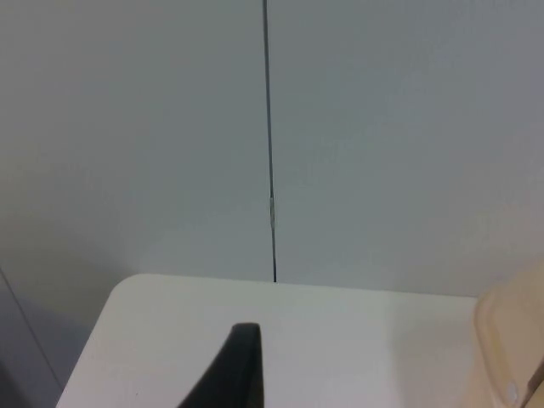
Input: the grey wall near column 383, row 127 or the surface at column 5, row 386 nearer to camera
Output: The grey wall near column 383, row 127.
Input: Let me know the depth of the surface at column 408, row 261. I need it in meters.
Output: 0.647 meters.
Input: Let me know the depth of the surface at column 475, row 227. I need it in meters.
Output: 0.599 meters.
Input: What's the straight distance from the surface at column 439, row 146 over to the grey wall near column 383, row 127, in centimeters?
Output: 6.1 centimeters.
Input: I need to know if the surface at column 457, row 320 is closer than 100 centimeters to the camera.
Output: Yes.
